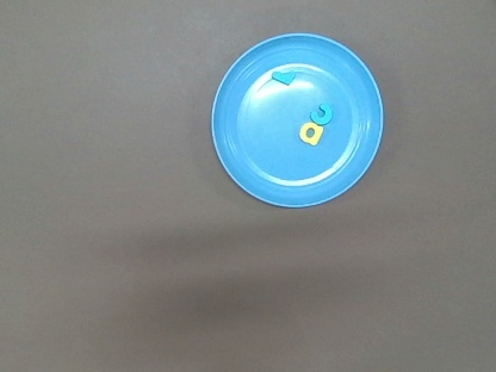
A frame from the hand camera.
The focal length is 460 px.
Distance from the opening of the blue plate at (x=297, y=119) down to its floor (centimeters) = 1.7
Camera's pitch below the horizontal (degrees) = 82
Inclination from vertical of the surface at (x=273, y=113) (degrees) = 89
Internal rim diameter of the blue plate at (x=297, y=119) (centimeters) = 18.5
